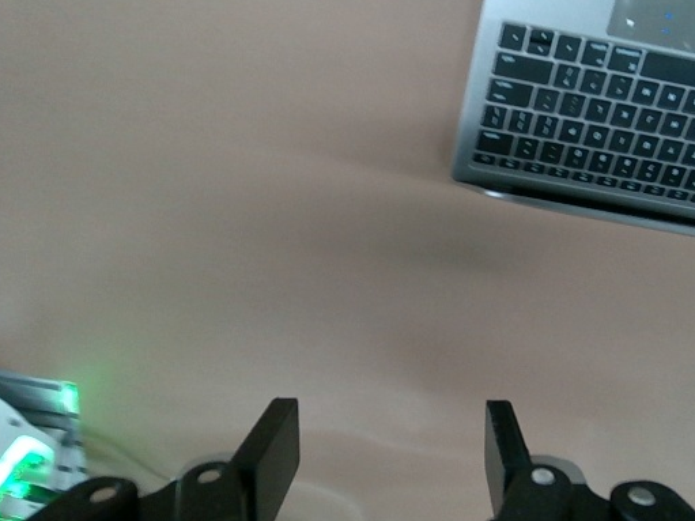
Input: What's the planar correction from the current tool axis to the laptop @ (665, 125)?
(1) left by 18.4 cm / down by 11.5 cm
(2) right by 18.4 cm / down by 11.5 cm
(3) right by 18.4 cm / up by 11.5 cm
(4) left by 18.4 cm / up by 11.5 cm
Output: 3
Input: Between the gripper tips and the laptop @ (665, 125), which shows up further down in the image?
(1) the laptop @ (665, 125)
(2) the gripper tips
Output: 2
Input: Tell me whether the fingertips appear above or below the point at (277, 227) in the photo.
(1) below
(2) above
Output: 1
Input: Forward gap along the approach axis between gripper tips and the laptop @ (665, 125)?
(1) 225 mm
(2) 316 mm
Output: 1
